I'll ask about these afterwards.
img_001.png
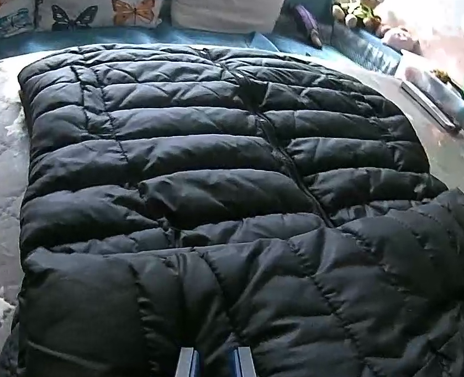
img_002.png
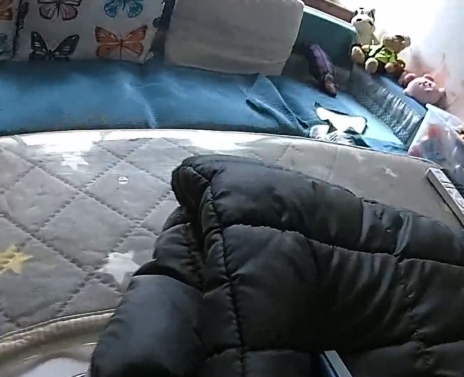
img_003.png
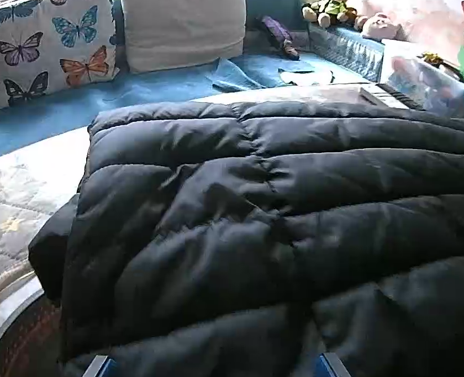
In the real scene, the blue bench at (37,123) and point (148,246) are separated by 130.1 cm, point to point.
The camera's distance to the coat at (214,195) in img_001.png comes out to 22.2 cm.
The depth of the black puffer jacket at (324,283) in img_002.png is 12.8 cm.
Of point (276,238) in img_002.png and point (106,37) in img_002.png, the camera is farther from point (106,37) in img_002.png.
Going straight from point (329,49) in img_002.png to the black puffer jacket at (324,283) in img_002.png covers 215.0 cm.
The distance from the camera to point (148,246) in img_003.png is 15.7 cm.
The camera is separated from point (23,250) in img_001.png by 16.0 cm.
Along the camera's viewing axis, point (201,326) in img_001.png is 14.3 cm out.
